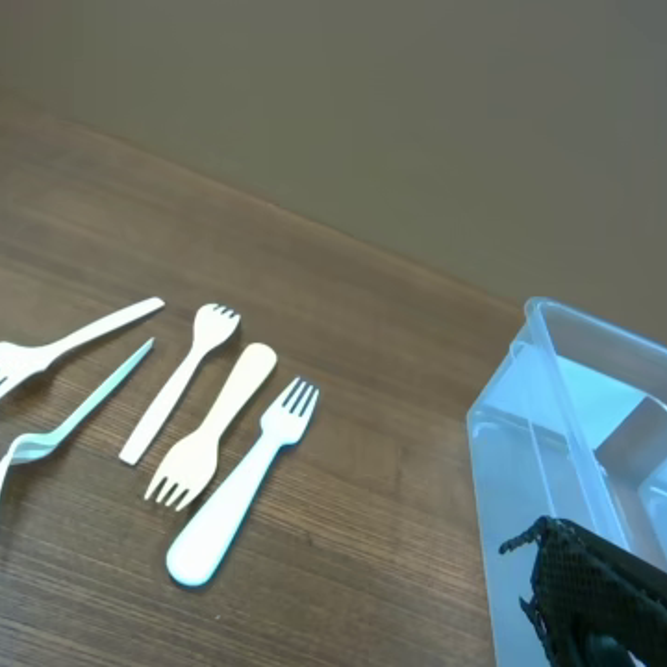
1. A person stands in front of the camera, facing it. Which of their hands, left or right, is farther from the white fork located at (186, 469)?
Left
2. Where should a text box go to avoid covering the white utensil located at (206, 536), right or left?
Right
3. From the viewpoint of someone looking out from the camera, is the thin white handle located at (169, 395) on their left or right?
Left
